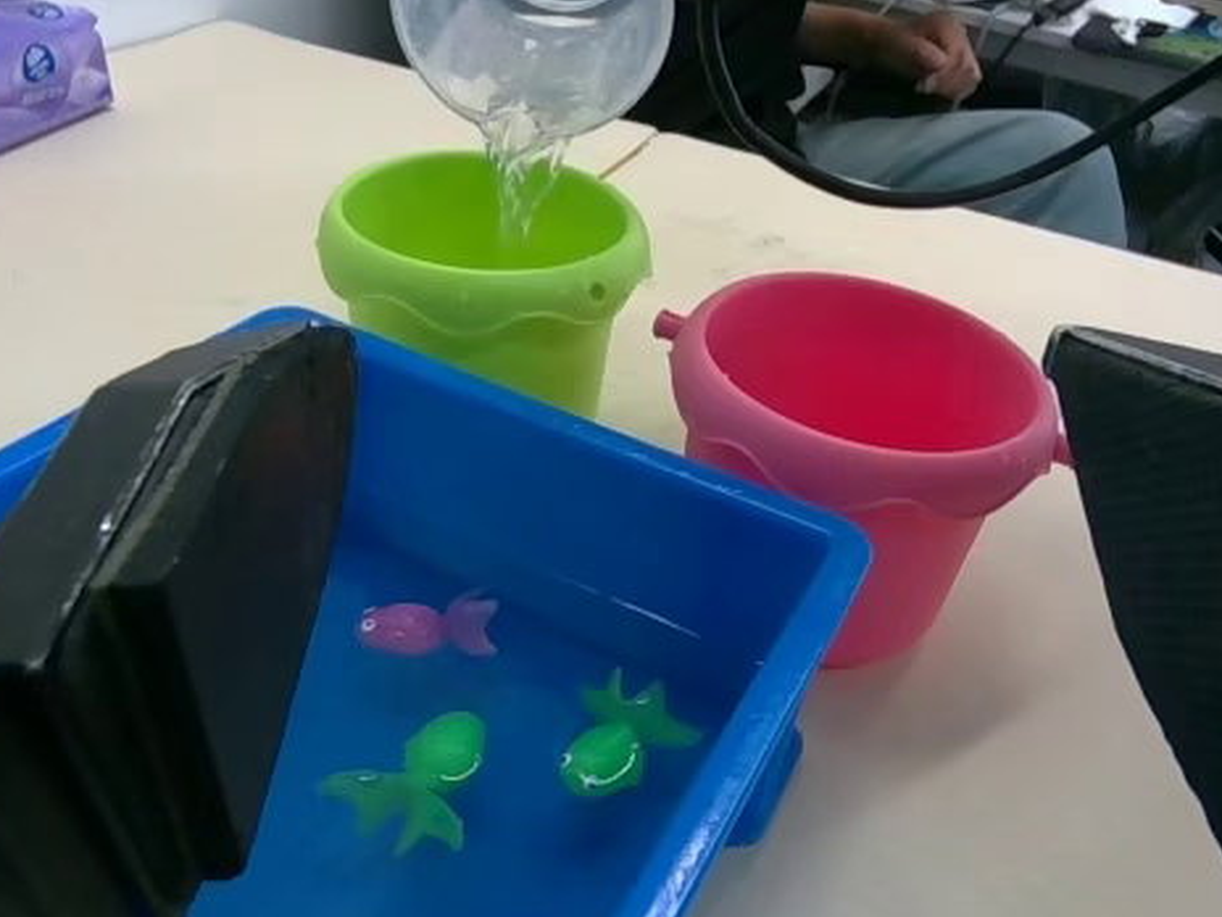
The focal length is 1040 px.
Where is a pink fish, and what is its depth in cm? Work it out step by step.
Location: (406, 628)
Edges: (359, 624), (485, 624)
Apparent size = 485 - 359 = 126 px
Actual size: about 3.7 cm
Depth = focal length * actual size / apparent size = 1040 * 3.7 / 126 = 30.5 cm
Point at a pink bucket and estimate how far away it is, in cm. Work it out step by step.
Location: (844, 391)
Edges: (774, 277), (962, 560)
Apparent size = sqrt((962 - 774)^2 + (560 - 277)^2) = 340 px
Actual size: about 10.8 cm
Depth = focal length * actual size / apparent size = 1040 * 10.8 / 340 = 33.0 cm
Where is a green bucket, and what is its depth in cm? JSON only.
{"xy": [422, 272], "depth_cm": 32.0}
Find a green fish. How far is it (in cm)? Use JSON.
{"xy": [604, 757], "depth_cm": 26.5}
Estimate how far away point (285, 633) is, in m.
0.077
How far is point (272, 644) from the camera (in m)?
0.074
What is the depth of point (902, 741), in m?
0.303
